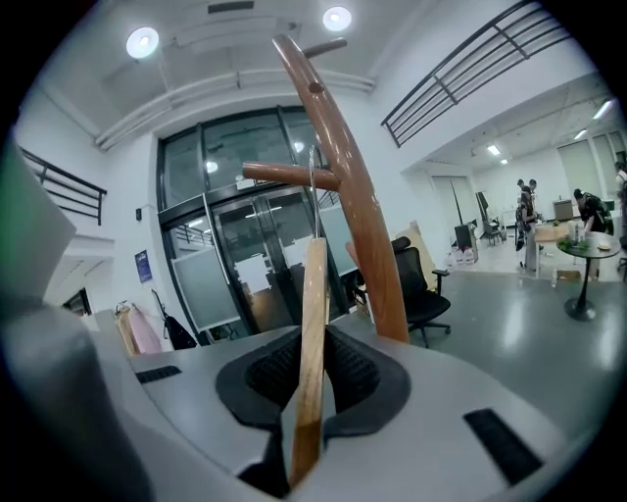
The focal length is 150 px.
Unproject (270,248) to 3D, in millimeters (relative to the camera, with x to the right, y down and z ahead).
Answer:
(-778, -61, 2450)

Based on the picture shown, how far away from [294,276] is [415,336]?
6.707ft

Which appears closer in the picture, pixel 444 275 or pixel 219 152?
pixel 444 275

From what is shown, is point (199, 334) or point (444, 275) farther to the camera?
point (199, 334)

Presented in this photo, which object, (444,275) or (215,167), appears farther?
(215,167)

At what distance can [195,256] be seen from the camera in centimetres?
210.0

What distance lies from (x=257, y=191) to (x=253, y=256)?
1129 mm

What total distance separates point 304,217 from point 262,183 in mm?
948

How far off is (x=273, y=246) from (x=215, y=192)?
4.576ft

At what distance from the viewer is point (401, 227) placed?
282.7 centimetres

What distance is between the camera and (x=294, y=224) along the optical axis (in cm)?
257.6

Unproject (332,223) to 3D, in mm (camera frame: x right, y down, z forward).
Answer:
(307, -560, 2806)

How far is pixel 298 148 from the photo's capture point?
2725 millimetres

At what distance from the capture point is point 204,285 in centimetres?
212.9

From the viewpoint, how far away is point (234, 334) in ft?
7.557

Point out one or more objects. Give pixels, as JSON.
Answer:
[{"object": "brown coat stand", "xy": [345, 176]}]

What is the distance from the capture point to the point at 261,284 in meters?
2.389

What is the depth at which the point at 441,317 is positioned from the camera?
162.6cm
